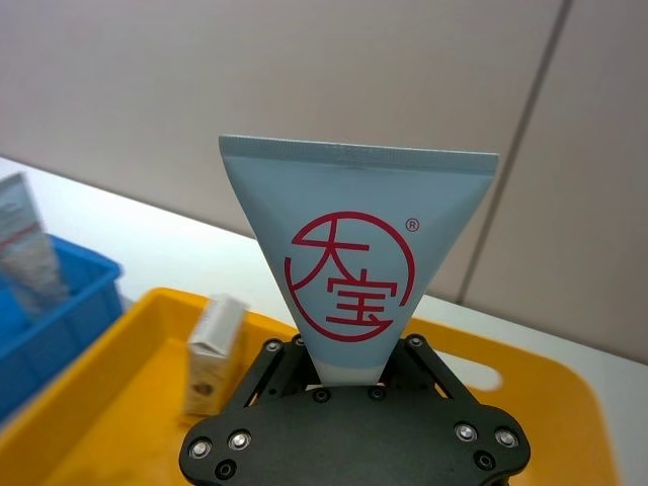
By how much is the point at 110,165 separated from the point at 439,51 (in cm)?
53.3

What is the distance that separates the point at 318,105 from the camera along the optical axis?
0.472 metres

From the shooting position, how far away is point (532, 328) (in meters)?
0.535

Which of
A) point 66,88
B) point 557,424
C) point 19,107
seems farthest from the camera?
point 19,107

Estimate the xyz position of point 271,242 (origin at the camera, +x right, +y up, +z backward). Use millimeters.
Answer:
(-16, 0, -114)

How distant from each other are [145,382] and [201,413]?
7.6 cm

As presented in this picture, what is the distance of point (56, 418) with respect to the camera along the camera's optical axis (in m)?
0.328

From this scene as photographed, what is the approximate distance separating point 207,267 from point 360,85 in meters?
0.313

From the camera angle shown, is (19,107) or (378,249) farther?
(19,107)

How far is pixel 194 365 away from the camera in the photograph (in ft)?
1.080

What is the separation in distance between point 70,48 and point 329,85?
37.9cm

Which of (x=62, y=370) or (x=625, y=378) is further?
(x=625, y=378)

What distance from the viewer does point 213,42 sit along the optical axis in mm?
472

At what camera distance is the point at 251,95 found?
49.3 centimetres

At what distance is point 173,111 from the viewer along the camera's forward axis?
547 mm

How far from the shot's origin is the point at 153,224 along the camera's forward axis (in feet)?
2.022

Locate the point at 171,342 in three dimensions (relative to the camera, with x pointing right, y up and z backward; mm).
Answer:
(-173, -112, -444)

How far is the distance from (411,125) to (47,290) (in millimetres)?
429

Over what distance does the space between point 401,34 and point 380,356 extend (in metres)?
0.370

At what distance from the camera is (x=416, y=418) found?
0.112 metres

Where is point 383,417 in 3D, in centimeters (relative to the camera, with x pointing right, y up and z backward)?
(1.6, -5.0, -11.2)

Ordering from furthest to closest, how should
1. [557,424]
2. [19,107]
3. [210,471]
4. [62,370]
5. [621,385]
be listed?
[19,107] > [621,385] > [62,370] > [557,424] > [210,471]

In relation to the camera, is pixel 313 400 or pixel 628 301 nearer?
pixel 313 400
